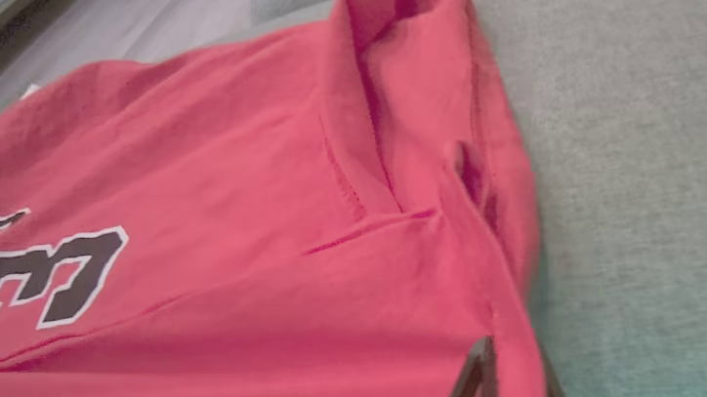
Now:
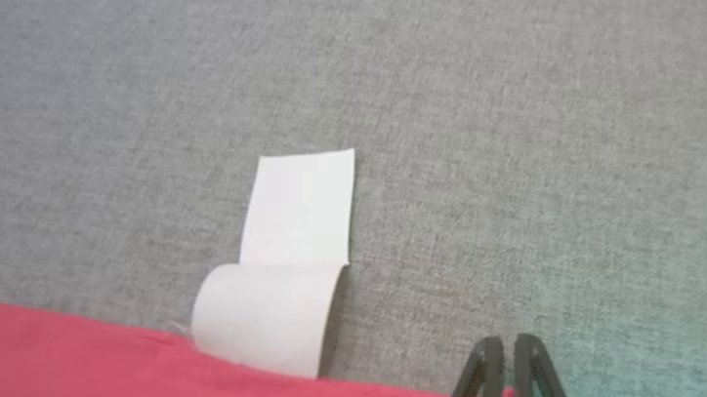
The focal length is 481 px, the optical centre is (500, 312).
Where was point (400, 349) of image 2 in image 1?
[536, 49]
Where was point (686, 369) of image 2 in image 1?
[705, 5]
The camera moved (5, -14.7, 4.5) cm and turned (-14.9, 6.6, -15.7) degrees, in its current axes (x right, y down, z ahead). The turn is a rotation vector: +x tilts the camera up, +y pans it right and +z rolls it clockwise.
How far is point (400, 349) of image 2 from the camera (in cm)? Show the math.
Match in image 1: (536, 49)
Lens distortion: small
Without the rotation = (536, 49) rotated by (14.9, -6.6, 15.7) degrees = (585, -122)
Disparity in y = -122 - 349 = -471 px
Pixels from centre = -122 - 312 = -434 px
Depth = (focal length · move down - pixels from centre · move ahead) / disparity = (481 · (-14.7) - (-434) · 4.5) / (-471) = (-7070.7 - (-1953)) / (-471) = -5117.7 / (-471) = 10.9 cm
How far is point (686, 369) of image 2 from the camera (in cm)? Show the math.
Match in image 1: (705, 5)
Lens distortion: small
Without the rotation = (705, 5) rotated by (14.9, -6.6, 15.7) degrees = (782, -105)
Disparity in y = -105 - 369 = -474 px
Pixels from centre = -105 - 312 = -417 px
Depth = (focal length · move down - pixels from centre · move ahead) / disparity = (481 · (-14.7) - (-417) · 4.5) / (-474) = (-7070.7 - (-1876.5)) / (-474) = -5194.2 / (-474) = 11.0 cm
